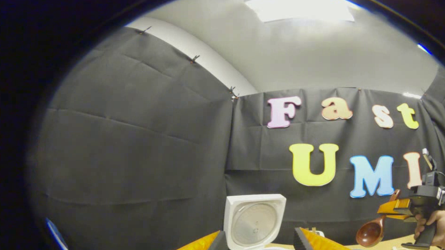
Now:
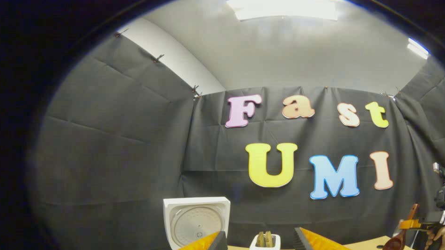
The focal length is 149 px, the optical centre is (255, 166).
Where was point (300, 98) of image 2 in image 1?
[337, 100]
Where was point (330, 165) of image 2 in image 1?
[369, 165]
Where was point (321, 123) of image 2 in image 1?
[358, 124]
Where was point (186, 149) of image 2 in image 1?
[229, 148]
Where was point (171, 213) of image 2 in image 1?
[235, 210]
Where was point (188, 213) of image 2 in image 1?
[250, 209]
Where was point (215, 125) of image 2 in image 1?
[257, 126]
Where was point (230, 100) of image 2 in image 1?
[270, 101]
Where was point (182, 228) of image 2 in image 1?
[240, 225]
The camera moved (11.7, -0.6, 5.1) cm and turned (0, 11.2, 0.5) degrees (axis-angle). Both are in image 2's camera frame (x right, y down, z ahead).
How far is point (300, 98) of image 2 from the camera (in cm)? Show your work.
In image 1: (337, 100)
Lens distortion: too large to triangulate
Estimated depth: about 115.2 cm
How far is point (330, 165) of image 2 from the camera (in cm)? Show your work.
In image 1: (369, 165)
Lens distortion: too large to triangulate
Estimated depth: about 97.1 cm
